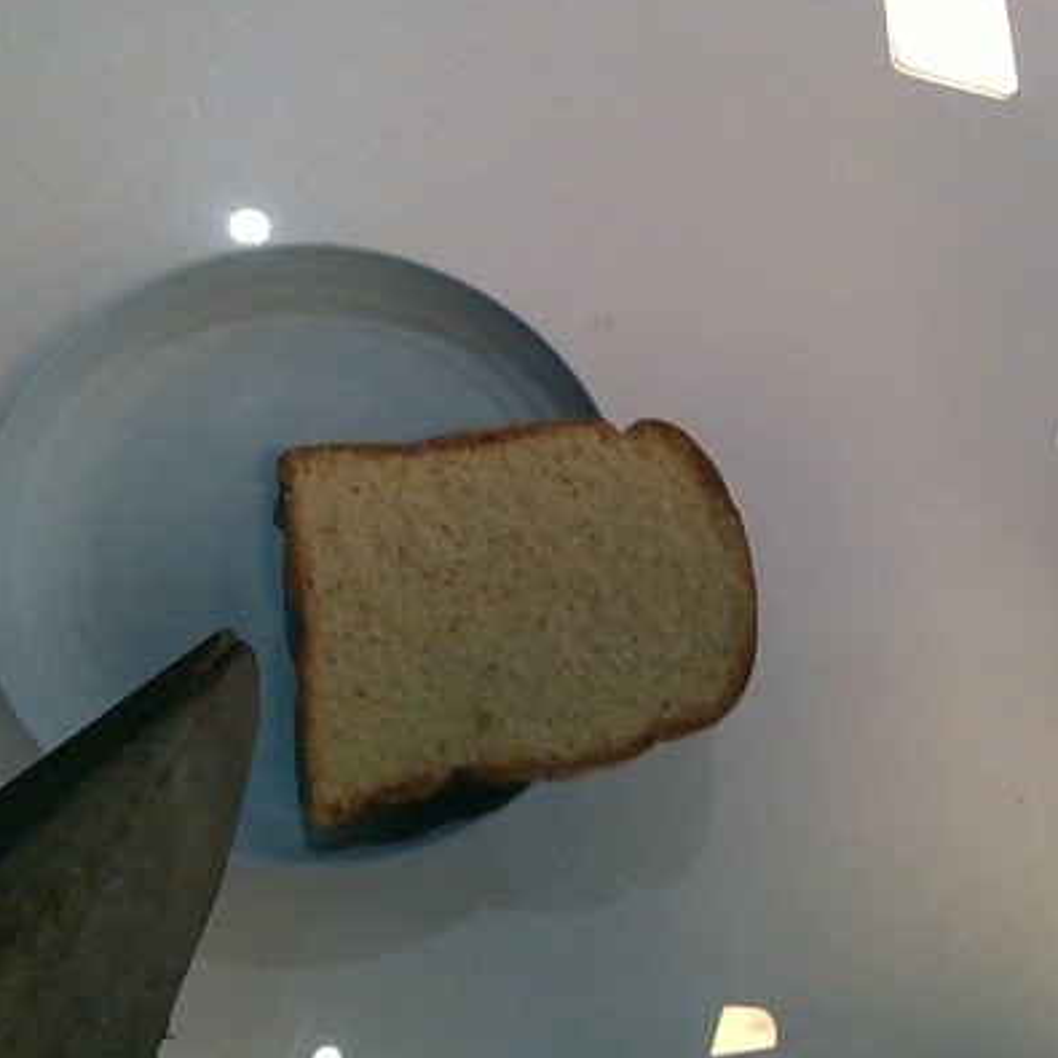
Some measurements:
Starting from the middle of the photo, should the arm slide left or right to touch the plate near (127, 534)? Answer: left
A person stands in front of the camera, facing it. Which of their hands, right or left, is farther from the plate near (127, 534)? Answer: left
